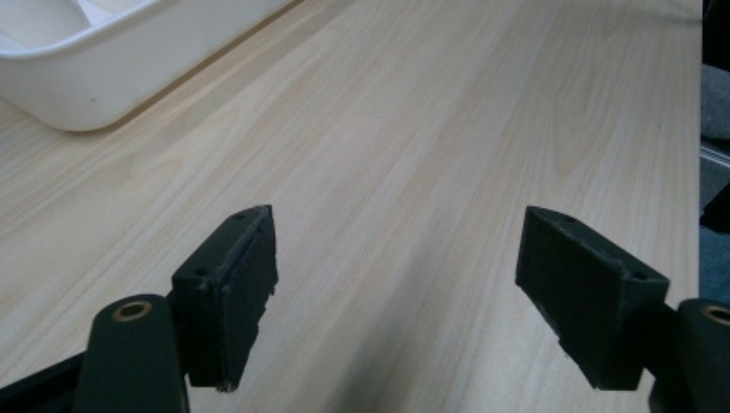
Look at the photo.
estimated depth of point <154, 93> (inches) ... 8
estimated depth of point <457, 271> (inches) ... 6
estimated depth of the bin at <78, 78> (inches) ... 6
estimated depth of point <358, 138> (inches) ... 8
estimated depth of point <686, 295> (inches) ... 6
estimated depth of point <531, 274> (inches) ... 4
